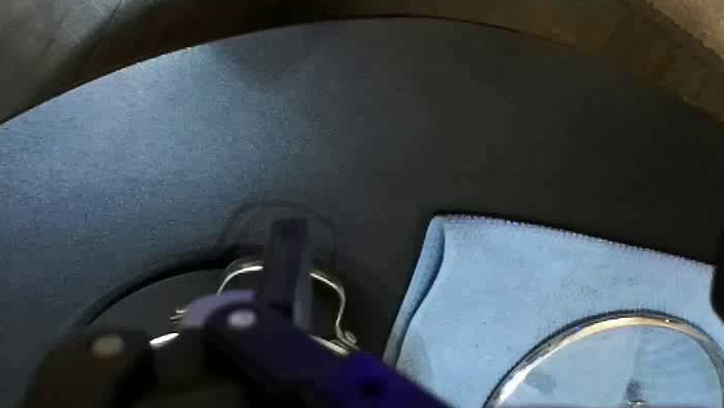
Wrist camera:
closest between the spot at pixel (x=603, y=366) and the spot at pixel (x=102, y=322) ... spot at pixel (x=102, y=322)
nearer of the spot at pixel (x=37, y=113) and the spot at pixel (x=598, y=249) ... spot at pixel (x=37, y=113)
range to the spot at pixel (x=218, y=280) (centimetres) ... 54
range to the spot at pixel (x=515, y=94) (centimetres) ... 55
